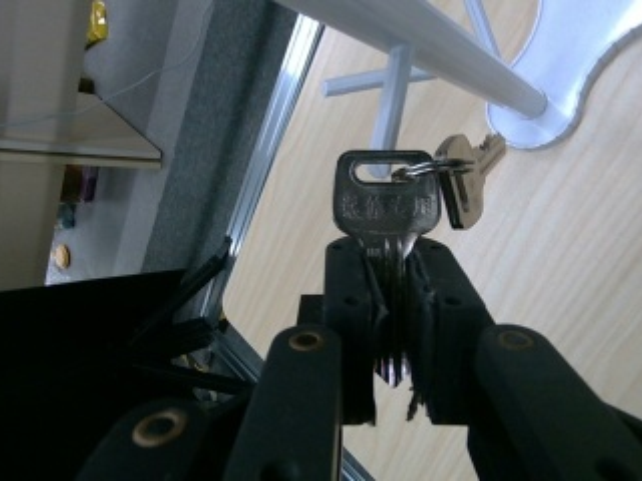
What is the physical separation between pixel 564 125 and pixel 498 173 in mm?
54

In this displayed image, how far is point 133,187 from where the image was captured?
163.7cm

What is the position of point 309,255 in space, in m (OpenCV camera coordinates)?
(-0.010, 0.014, 0.416)

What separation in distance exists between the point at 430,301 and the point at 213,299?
4.652 ft

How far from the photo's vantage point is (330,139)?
389 millimetres

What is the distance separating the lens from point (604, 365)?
0.27m

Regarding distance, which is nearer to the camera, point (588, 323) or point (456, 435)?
point (588, 323)

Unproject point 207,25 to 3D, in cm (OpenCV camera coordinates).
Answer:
(-34.4, -65.9, 134.2)

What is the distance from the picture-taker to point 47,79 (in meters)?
1.20

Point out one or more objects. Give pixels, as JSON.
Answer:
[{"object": "smaller key", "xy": [460, 185]}]

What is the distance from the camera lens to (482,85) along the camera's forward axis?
7.48 inches

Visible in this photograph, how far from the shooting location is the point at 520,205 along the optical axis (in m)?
0.30

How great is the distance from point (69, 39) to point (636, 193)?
1376 mm

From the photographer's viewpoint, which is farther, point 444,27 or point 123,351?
point 123,351

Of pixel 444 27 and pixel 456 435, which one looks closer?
pixel 444 27

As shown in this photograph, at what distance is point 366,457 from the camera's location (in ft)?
1.30

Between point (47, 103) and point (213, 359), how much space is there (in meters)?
0.89

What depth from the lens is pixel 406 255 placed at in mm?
97
